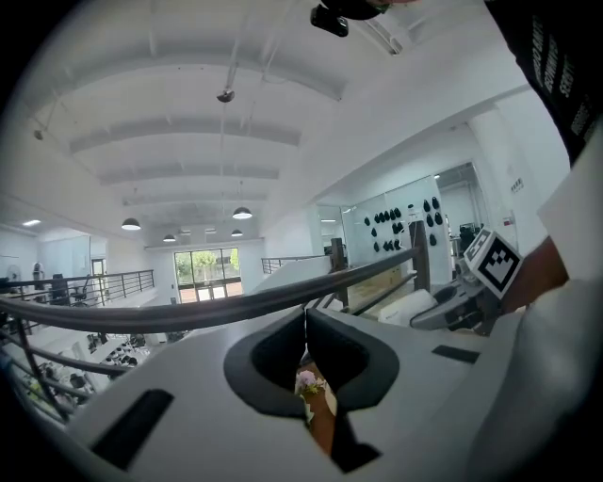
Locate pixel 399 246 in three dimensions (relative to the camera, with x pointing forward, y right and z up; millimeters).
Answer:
(3045, 2311, -151)

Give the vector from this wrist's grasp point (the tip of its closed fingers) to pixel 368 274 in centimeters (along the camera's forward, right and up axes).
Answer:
(58.7, 33.8, -12.8)

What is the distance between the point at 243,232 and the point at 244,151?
3831 millimetres

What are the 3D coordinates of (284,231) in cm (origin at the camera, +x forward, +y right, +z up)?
(464.6, -61.7, 29.1)

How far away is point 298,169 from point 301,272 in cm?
241.1

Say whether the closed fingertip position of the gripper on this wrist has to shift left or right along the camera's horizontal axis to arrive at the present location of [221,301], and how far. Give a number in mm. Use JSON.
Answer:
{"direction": "left", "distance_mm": 265}

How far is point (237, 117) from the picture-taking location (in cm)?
206.9

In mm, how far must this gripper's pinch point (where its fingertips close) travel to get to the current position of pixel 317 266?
2193

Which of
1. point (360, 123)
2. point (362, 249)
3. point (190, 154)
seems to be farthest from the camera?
point (362, 249)

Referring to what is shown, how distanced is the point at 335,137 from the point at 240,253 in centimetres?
566.2

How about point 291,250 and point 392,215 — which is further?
point 291,250

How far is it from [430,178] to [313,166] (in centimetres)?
250.3

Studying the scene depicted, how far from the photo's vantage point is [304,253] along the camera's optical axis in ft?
12.215

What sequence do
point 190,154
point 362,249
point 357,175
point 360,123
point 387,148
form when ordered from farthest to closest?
point 362,249, point 190,154, point 357,175, point 360,123, point 387,148

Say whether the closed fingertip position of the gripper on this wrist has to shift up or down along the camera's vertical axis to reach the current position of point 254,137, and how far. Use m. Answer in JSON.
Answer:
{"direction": "up", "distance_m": 2.191}

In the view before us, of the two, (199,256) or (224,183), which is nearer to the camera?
(224,183)

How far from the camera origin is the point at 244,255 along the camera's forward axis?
6.061 meters

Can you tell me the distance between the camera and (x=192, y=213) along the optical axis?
492.5 centimetres

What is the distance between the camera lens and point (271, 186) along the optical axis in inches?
189.64

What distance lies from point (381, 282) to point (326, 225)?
92.52 inches

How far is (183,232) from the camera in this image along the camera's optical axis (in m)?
4.785

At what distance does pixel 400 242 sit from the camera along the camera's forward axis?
9.831 ft

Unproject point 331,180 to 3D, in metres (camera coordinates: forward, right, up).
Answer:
(2.239, 0.471, 0.994)

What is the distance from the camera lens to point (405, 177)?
8.357 ft

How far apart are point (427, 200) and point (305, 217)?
2.805m

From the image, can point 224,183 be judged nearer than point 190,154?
No

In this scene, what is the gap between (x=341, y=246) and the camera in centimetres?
240.1
